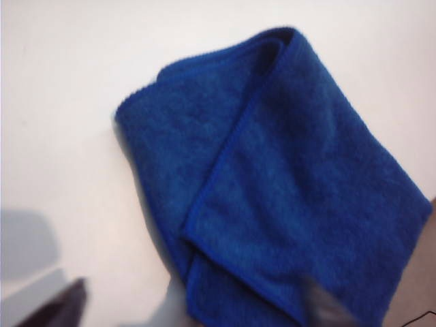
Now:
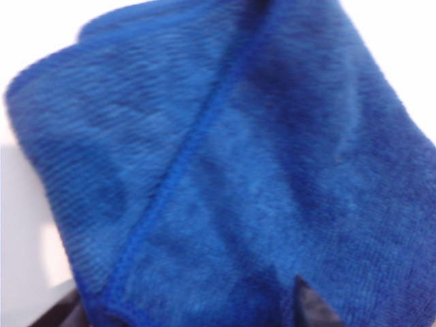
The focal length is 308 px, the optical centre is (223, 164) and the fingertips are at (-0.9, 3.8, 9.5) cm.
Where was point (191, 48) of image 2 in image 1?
[225, 84]
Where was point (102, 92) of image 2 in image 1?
[180, 108]
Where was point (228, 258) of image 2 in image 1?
[255, 220]
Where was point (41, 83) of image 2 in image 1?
[144, 101]
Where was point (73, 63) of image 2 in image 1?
[163, 90]
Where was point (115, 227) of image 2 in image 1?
[185, 192]
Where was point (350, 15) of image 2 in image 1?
[325, 65]
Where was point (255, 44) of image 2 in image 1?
[268, 81]
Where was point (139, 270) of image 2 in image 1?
[202, 220]
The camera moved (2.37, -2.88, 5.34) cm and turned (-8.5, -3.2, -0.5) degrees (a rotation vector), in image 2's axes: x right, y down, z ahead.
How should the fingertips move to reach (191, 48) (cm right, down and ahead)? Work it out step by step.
In image 1: (225, 84)
Lens distortion: small
Without the rotation = (225, 84) rotated by (8.5, 3.2, 0.5) degrees = (244, 33)
Shift in x = 244 - 191 = 53 px
Pixels from centre = 244 - 223 = 21 px
Depth = (focal length * move right - pixels from centre * move ahead) / shift = (308 * 2.37 - 21 * 5.34) / 53 = (729.96 - 112.14) / 53 = 617.82 / 53 = 11.7 cm
Right of the camera = (x - centre x) * depth / focal length = (191 - 223) * 11.7 / 308 = -1.2 cm
Down from the camera = (y - centre y) * depth / focal length = (48 - 164) * 11.7 / 308 = -4.4 cm
From the fingertips = (right, down, depth) - fingertips = (-1.2, -4.4, 11.7) - (-0.9, 3.8, 9.5) = (-0.3, -8.2, 2.2) cm
Between the fingers? no
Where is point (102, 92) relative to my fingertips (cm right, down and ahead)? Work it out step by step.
In image 1: (180, 108)
Lens distortion: small
Without the rotation = (180, 108) rotated by (8.5, 3.2, 0.5) degrees = (197, 59)
Shift in x = 197 - 102 = 95 px
Pixels from centre = 197 - 223 = -26 px
Depth = (focal length * move right - pixels from centre * move ahead) / shift = (308 * 2.37 - (-26) * 5.34) / 95 = (729.96 - (-138.84)) / 95 = 868.8 / 95 = 9.1 cm
Right of the camera = (x - centre x) * depth / focal length = (102 - 223) * 9.1 / 308 = -3.6 cm
Down from the camera = (y - centre y) * depth / focal length = (92 - 164) * 9.1 / 308 = -2.1 cm
From the fingertips = (right, down, depth) - fingertips = (-3.6, -2.1, 9.1) - (-0.9, 3.8, 9.5) = (-2.7, -5.9, -0.4) cm
Between the fingers? no
